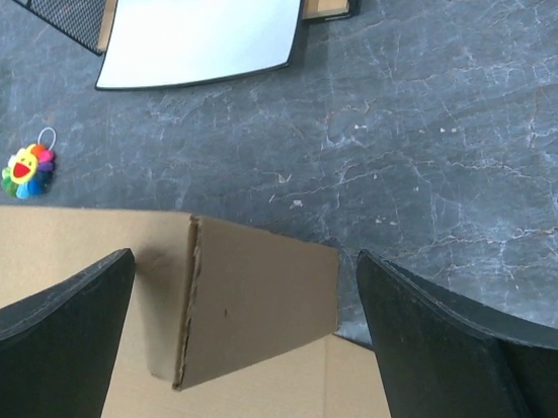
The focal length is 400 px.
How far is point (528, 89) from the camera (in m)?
0.256
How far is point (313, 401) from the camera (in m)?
0.285
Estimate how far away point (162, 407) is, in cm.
34.4
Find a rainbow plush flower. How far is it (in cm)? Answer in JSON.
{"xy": [27, 171], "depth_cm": 46.1}
